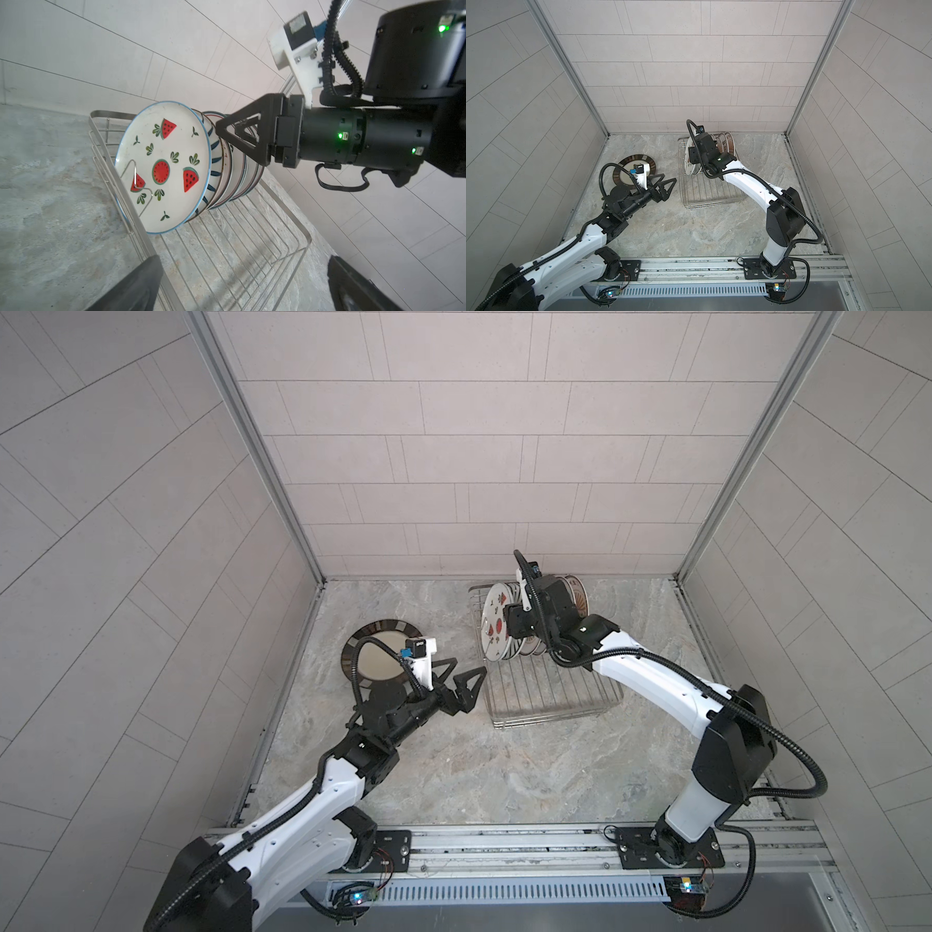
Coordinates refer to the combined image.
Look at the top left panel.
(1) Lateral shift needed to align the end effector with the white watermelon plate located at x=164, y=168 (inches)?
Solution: Left 5.2 in.
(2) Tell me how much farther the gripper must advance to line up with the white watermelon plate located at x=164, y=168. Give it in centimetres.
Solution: About 20.9 cm.
